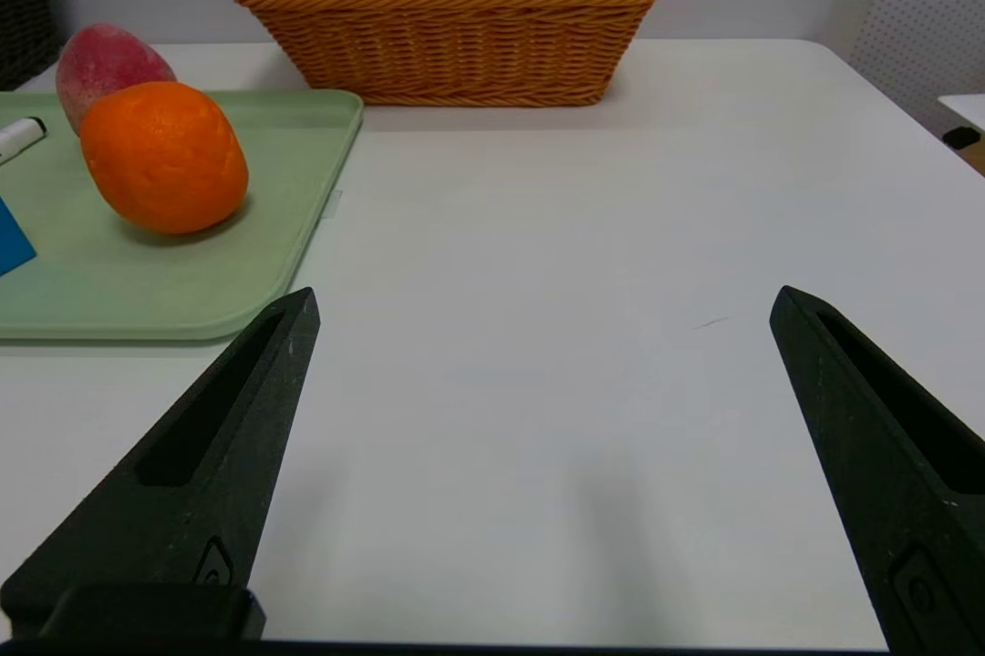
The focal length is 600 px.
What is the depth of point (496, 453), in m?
0.216
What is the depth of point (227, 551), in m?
0.084
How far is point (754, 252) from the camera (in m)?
0.311
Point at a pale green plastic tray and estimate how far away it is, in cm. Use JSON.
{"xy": [119, 283], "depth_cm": 29.0}
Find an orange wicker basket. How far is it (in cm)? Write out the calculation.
Location: (489, 53)
Opposite edges: (286, 53), (623, 53)
Size in pixels = 623 - 286 = 337 px
Physical size ~ 24.1 cm
Depth = focal length * physical size / size in pixels = 600 * 24.1 / 337 = 42.9 cm
